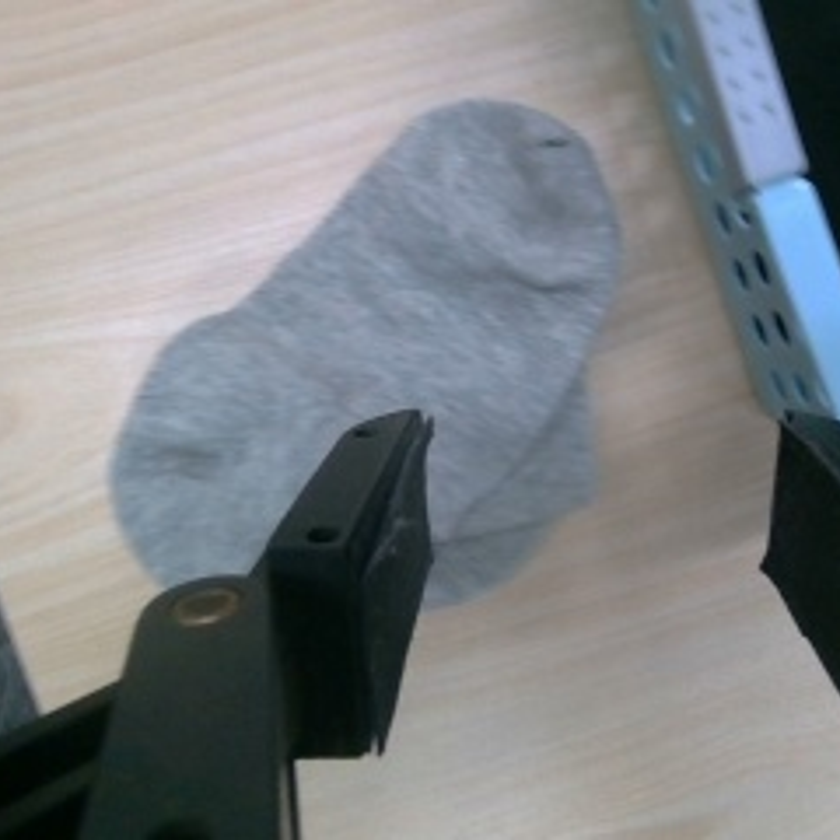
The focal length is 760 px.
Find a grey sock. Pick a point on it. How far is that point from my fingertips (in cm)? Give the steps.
Where the fingertips would meet: at (593, 470), depth ~ 11.4 cm
Grey sock: at (428, 309), depth ~ 20.9 cm
Forward = object depth - fingertip depth = 20.9 - 11.4 = 9.5 cm
Right of the fingertips ~ -3.7 cm
Down from the fingertips ~ -3.8 cm
Distance = sqrt(forward**2 + right**2 + down**2) = sqrt(9.5**2 + (-3.7)**2 + (-3.8)**2) = 10.9 cm
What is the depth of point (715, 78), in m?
0.13
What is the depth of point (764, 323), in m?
0.19
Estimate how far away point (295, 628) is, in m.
0.07
